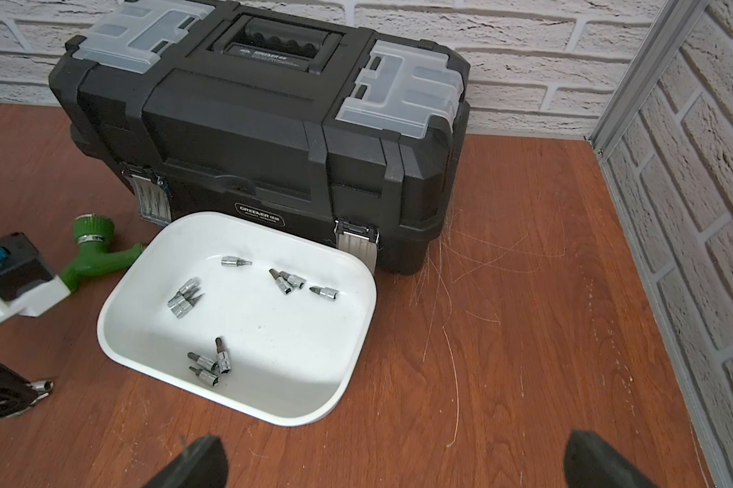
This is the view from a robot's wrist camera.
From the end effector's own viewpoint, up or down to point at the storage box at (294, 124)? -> up
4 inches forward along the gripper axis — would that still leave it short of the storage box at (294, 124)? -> yes
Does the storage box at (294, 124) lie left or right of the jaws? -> left
